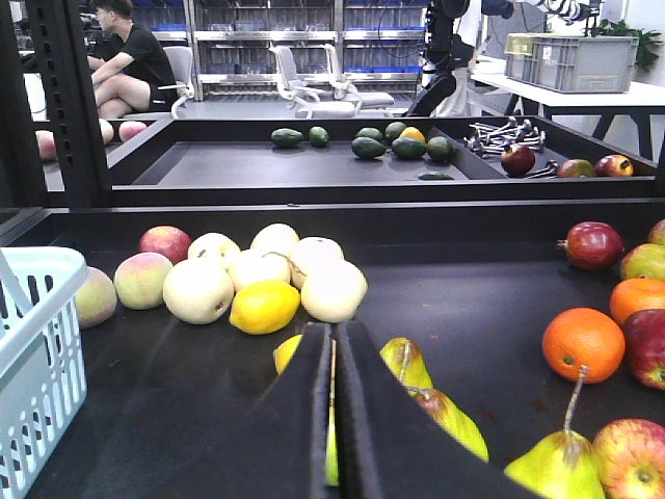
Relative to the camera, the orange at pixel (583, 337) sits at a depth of five hundred twenty-four millimetres.
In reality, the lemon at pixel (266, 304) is seventy-three millimetres wide.
